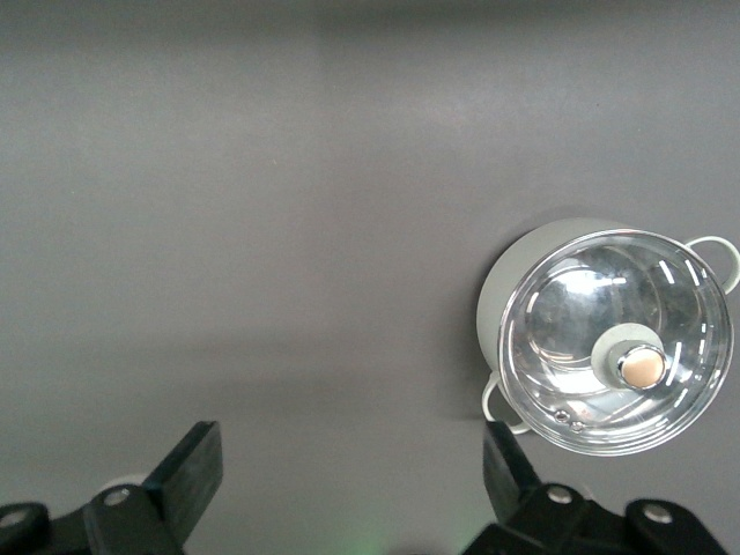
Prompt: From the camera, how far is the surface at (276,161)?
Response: 56.8 centimeters.

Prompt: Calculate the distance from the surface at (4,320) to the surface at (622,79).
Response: Roughly 87.4 centimeters in a straight line.

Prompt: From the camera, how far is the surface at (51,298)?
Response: Roughly 61.0 centimeters from the viewpoint.

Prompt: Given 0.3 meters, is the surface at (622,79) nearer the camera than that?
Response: no

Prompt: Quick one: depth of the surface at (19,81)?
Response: Depth: 55.8 centimeters.

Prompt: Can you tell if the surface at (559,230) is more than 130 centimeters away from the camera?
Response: no

